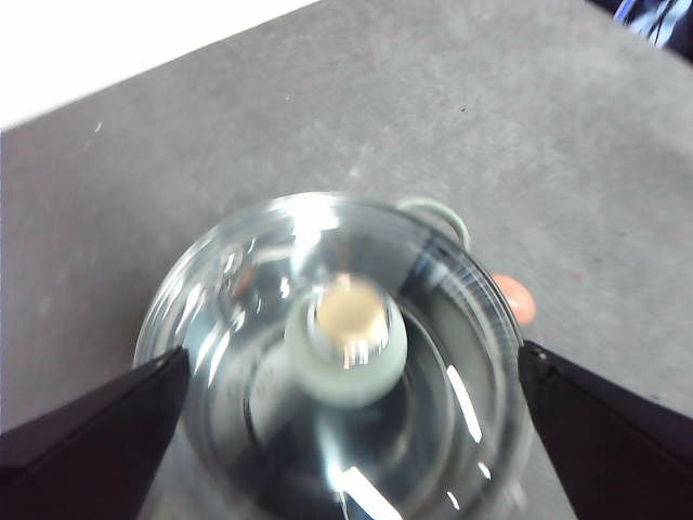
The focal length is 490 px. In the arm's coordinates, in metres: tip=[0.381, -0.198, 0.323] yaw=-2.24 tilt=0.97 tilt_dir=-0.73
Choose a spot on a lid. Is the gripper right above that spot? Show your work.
Lid: at (344, 358)
Spot straight below the gripper: (327, 510)
Gap right in the image ≈ 0.003 m
Gap up in the image ≈ 0.052 m
Image right, in the arm's axes = (cos(yaw), sin(yaw)) = (cos(-2.24), sin(-2.24)) = (-0.620, -0.784)
Image up, in the arm's axes = (-sin(yaw), cos(yaw)) = (0.784, -0.620)
Move = gap right × image right + gap up × image up = 0.003 × (-0.620, -0.784) + 0.052 × (0.784, -0.620) = (0.039, -0.035) m
Target = tip + move = (0.381, -0.198) + (0.039, -0.035) = (0.420, -0.233) m
Length of the move = √(0.039² + (-0.035)²) = 0.052 m
Lined up (within 0.02 m)? 0.052 ≥ 0.02, so no
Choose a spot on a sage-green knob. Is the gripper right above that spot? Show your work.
Sage-green knob: at (348, 335)
Spot straight below the gripper: (327, 510)
Gap right in the image ≈ 0.005 m
Gap up in the image ≈ 0.061 m
Image right, in the arm's axes = (cos(yaw), sin(yaw)) = (cos(-2.24), sin(-2.24)) = (-0.620, -0.784)
Image up, in the arm's axes = (-sin(yaw), cos(yaw)) = (0.784, -0.620)
Move = gap right × image right + gap up × image up = 0.005 × (-0.620, -0.784) + 0.061 × (0.784, -0.620) = (0.045, -0.042) m
Target = tip + move = (0.381, -0.198) + (0.045, -0.042) = (0.426, -0.240) m
Length of the move = √(0.045² + (-0.042)²) = 0.062 m
Lined up (within 0.02 m)? 0.062 ≥ 0.02, so no
